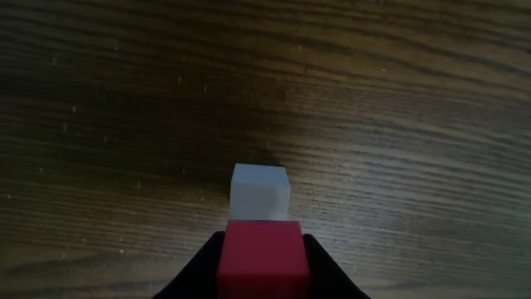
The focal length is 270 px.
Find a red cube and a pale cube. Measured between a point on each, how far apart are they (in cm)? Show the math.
Red cube: at (263, 252), depth ≈ 8.0 cm
Pale cube: at (259, 193), depth ≈ 11.8 cm
Gap in the image plane ≈ 1.2 cm
Depth gap = 11.8 - 8.0 = 3.8 cm
Distance = √(gap in the image plane² + depth gap²) = √(1.2² + 3.8²) = 4.0 cm
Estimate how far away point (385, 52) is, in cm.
12.8
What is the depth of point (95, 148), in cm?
13.6
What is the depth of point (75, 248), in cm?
14.9
